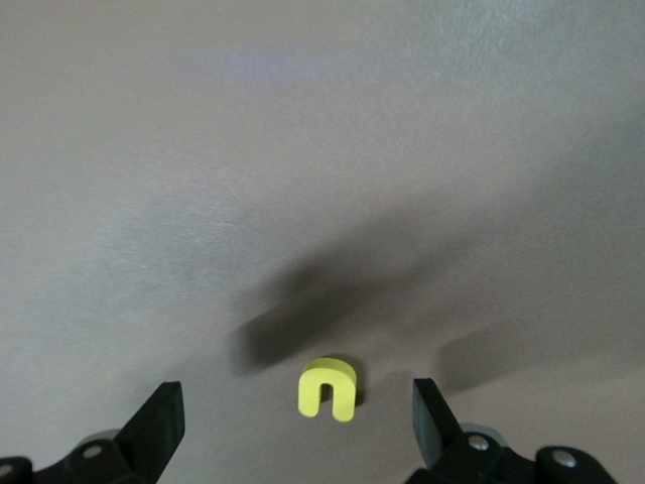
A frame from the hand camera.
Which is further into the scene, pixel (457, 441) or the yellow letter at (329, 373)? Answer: the yellow letter at (329, 373)
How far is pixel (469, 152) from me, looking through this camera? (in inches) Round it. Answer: 5 in
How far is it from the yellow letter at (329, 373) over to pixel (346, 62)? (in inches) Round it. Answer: 5 in
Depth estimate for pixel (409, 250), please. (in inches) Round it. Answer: 6 in
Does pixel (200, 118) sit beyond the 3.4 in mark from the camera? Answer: yes
